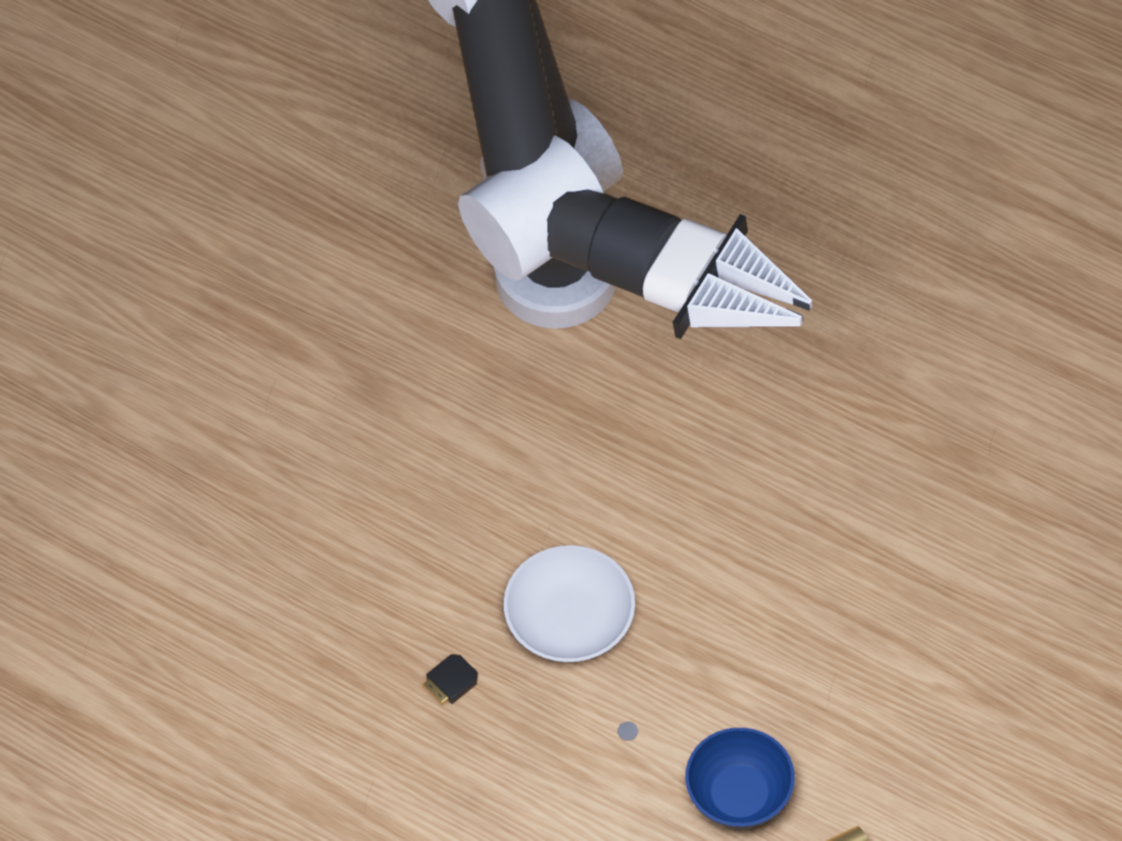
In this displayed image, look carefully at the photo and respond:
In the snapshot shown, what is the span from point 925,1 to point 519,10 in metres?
0.620

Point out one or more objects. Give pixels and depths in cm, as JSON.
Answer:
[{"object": "coin", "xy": [627, 731], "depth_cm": 401.2}]

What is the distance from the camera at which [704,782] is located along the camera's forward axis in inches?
156.64

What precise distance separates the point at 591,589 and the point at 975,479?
35.4cm

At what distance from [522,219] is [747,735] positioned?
492mm

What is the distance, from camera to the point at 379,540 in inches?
161.90

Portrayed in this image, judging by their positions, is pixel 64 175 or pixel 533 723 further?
pixel 64 175

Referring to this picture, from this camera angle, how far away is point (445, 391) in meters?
4.186

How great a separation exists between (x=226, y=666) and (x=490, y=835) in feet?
0.920

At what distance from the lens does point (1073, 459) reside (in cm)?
413.7

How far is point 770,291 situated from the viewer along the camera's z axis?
3.810 m

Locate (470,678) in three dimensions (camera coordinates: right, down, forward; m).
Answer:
(-0.077, 0.221, 4.030)

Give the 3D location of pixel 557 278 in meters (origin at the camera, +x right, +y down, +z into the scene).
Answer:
(-0.003, -0.126, 4.184)

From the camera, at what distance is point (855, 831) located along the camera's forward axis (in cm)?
393.5

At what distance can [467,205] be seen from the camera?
386.9 cm

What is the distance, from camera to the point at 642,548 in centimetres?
410.2
